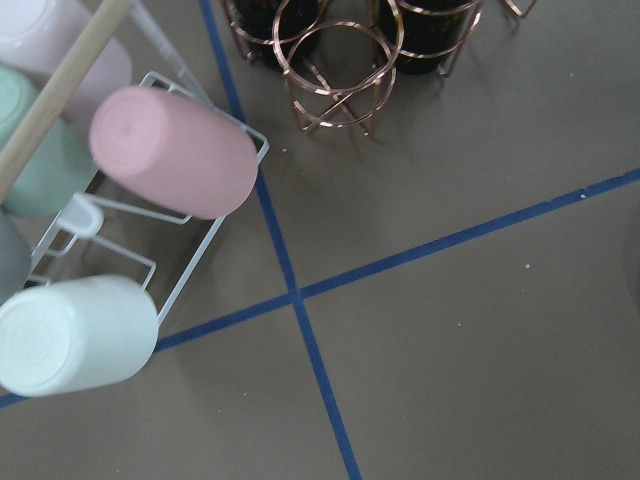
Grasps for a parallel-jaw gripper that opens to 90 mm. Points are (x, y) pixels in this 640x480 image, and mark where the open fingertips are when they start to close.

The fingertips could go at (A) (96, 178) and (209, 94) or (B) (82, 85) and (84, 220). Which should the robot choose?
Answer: A

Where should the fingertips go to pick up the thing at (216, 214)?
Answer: [[135, 206], [174, 84]]

